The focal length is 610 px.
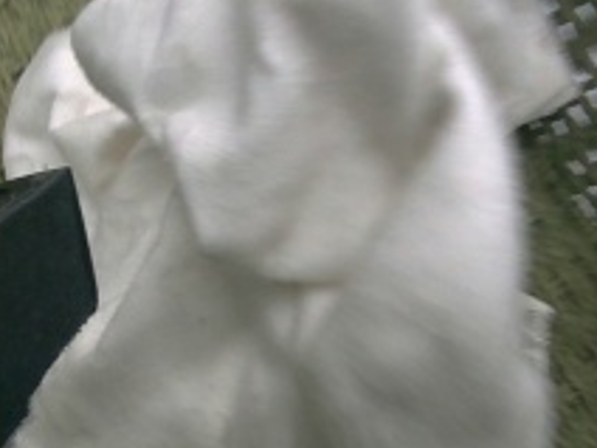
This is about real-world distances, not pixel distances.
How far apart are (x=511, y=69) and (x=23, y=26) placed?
0.15 m

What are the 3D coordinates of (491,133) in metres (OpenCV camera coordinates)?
(0.024, -0.011, 0.076)

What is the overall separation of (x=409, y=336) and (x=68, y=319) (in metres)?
0.05

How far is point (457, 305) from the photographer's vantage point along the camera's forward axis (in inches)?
3.01

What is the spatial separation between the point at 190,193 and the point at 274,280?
0.02 meters

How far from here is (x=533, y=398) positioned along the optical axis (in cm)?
8.0

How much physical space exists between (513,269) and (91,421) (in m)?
0.10

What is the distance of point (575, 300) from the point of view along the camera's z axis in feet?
0.62

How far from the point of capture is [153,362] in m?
0.13

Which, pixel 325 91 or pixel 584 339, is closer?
pixel 325 91

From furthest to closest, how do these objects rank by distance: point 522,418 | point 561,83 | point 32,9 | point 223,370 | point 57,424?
point 32,9 → point 561,83 → point 57,424 → point 223,370 → point 522,418

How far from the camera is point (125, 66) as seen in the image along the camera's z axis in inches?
4.19

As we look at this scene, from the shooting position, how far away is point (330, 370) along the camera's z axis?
0.08 meters

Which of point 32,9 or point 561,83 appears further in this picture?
point 32,9

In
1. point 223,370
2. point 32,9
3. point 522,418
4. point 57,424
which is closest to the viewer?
point 522,418

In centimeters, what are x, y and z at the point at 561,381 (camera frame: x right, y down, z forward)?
(8.1, 4.8, 18.1)

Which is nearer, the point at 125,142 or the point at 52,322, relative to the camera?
the point at 52,322

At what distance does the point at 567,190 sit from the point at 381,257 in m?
0.14

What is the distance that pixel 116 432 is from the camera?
0.13 meters

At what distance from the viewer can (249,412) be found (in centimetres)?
11.3

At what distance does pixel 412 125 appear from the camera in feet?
0.26

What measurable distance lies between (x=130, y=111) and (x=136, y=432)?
0.07m

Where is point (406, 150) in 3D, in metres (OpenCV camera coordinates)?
(0.014, -0.010, 0.080)
